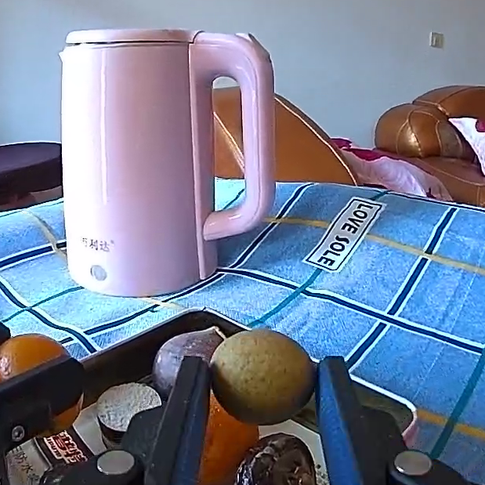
Is the brownish fruit at [262, 372] under 1 centimetre wide? Return a boolean.
False
Consider the pink electric kettle at [136, 93]. Is the brownish fruit at [262, 372] to its right or its left in the image?
Right.
The pink electric kettle at [136, 93] is staying where it is; to get the brownish fruit at [262, 372] there, must it go farther from the camera or closer to it?
Farther.
For reaching the brownish fruit at [262, 372], does the pink electric kettle at [136, 93] go up or down in the picture?
Down.
